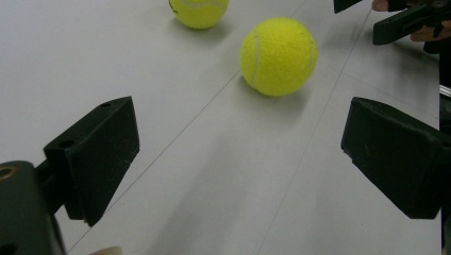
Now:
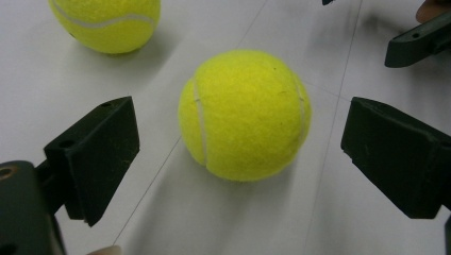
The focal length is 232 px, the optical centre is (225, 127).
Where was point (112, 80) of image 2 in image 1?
[192, 43]
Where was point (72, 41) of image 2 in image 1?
[168, 21]
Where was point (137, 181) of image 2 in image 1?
[207, 93]
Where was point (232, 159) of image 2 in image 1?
[271, 66]
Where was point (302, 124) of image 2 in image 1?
[311, 54]
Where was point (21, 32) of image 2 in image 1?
[138, 13]
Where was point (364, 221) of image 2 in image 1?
hidden
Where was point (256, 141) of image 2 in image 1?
[286, 55]
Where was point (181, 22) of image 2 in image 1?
[235, 19]
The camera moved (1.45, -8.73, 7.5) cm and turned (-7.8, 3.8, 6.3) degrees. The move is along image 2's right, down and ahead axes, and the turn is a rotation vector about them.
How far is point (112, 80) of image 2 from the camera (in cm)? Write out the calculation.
In image 1: (192, 43)
Lens distortion: small
Without the rotation = (192, 43) rotated by (7.8, -3.8, -6.3) degrees = (162, 9)
Disparity in y = 9 - 80 = -71 px
Pixels from centre = 9 - 127 = -118 px
Depth = (focal length * move down - pixels from centre * move ahead) / disparity = (232 * (-8.73) - (-118) * 7.5) / (-71) = (-2025.36 - (-885)) / (-71) = -1140.36 / (-71) = 16.1 cm
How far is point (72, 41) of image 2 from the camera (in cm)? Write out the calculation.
In image 1: (168, 21)
Lens distortion: small
Without the rotation = (168, 21) rotated by (7.8, -3.8, -6.3) degrees = (132, -14)
Disparity in x = 132 - 72 = 60 px
Pixels from centre = 132 - 225 = -93 px
Depth = (focal length * move right - pixels from centre * move ahead) / disparity = (232 * 1.45 - (-93) * 7.5) / 60 = (336.4 - (-697.5)) / 60 = 1033.9 / 60 = 17.2 cm
